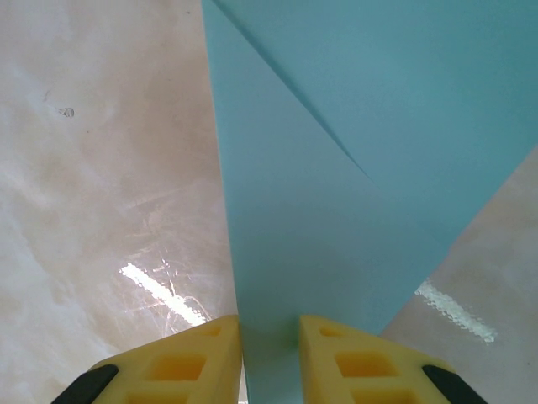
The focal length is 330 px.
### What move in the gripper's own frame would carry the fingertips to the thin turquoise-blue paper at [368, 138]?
The gripper should go 0.030 m right, 0.047 m up and 0.032 m forward.

